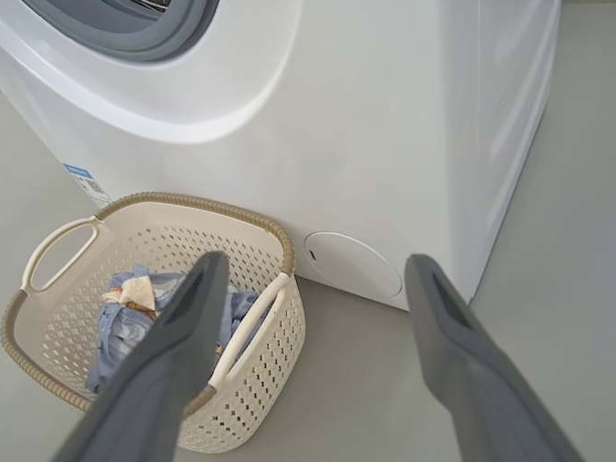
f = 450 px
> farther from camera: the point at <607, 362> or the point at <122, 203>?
The point at <122, 203>.
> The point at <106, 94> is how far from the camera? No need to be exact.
47 cm.
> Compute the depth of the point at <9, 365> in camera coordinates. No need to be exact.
59 cm.
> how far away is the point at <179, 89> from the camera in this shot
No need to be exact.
40 cm.
